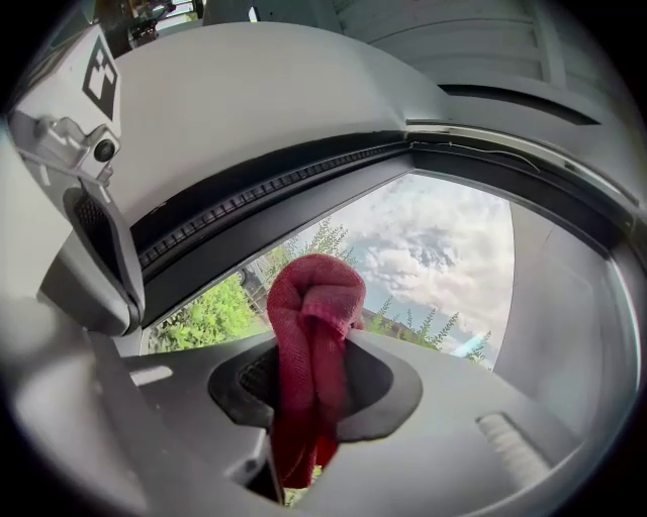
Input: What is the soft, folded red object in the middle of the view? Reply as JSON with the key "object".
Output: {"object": "cloth"}
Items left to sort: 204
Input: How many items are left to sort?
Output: There are 204 items left to sort.
Input: 4.6 cm — is the surface at (296, 275) closer than that to the camera? Reply YES or NO.
Output: NO
Input: Out of the surface at (271, 122) and the red cloth @ (309, 332), which is closer in?
Output: red cloth @ (309, 332)
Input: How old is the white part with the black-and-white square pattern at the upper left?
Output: I can't tell its age from a photo.
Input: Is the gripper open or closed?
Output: Closed, holding something
